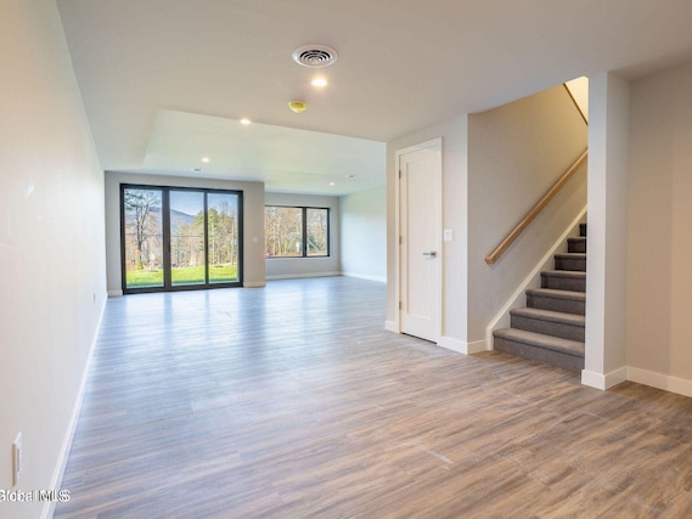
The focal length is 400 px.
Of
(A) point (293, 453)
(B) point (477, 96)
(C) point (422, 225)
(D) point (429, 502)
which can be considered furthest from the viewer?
(C) point (422, 225)

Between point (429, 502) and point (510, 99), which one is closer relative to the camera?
point (429, 502)

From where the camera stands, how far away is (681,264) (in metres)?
2.91

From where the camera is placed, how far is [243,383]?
3.12 m

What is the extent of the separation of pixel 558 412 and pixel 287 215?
967 cm

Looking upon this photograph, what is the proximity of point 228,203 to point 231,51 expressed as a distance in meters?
6.95

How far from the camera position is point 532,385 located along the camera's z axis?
3.06 m

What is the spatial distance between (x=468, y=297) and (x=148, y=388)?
9.44ft

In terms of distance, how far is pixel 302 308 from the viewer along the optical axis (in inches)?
258

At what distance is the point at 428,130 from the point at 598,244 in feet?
6.61

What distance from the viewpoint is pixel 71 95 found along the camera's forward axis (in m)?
2.61

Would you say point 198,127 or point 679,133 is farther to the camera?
point 198,127

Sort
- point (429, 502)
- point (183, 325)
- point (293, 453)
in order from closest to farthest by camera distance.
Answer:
point (429, 502) < point (293, 453) < point (183, 325)

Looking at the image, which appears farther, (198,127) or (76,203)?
(198,127)

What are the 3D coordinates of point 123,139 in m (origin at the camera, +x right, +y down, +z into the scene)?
(-2.63, -1.42, 4.69)

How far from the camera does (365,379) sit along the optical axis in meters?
3.20

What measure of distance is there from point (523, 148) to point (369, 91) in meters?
1.98

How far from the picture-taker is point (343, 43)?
2414mm

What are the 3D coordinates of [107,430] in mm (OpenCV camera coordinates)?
(-1410, 1013, 2346)

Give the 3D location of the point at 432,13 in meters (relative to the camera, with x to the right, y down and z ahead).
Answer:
(0.45, -1.29, 2.12)

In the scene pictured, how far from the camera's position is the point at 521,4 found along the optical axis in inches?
81.1

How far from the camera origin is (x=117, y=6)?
79.4 inches

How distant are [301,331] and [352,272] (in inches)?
273
